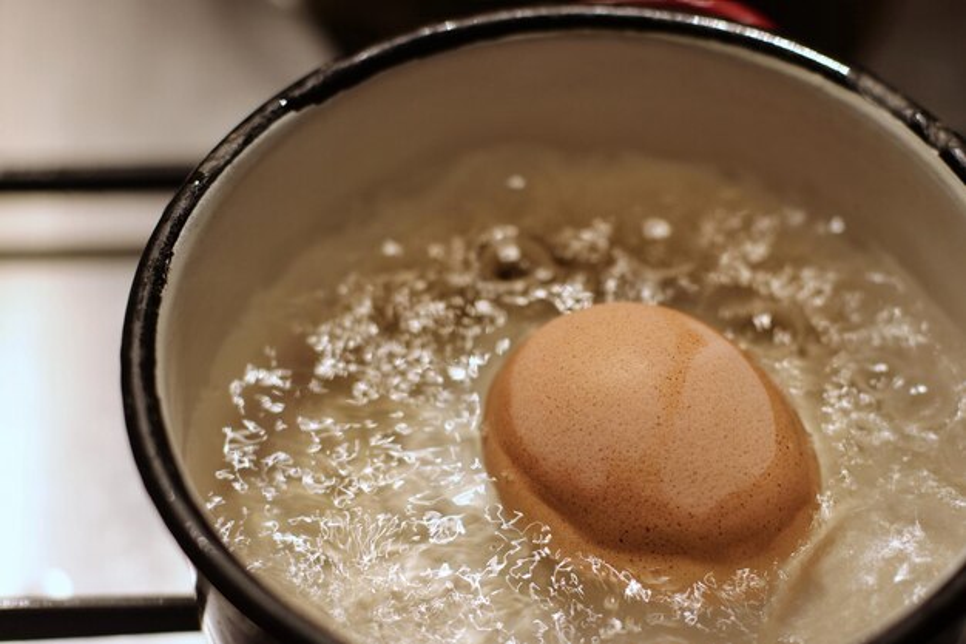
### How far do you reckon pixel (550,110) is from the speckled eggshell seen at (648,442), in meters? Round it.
0.09 m.

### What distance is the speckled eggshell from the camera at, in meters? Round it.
0.27 m.

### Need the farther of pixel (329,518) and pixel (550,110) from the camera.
Pixel (550,110).

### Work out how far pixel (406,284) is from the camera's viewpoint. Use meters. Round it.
0.32 m.

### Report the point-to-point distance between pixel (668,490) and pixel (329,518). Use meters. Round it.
0.05 m.

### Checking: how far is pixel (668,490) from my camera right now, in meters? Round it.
0.27 m.

